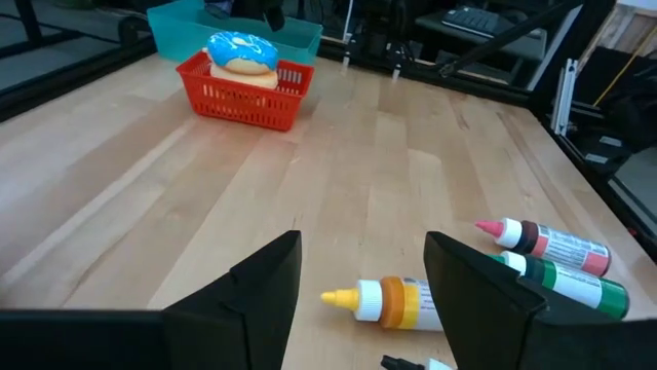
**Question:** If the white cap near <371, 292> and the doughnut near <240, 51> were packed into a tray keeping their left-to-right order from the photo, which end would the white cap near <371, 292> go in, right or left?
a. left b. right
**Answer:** b

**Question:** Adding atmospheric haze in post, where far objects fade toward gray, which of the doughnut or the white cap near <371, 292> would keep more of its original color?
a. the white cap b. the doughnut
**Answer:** a

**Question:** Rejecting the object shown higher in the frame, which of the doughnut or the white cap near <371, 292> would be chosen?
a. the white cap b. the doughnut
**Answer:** a

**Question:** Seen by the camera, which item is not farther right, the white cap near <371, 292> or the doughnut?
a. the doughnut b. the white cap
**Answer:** a

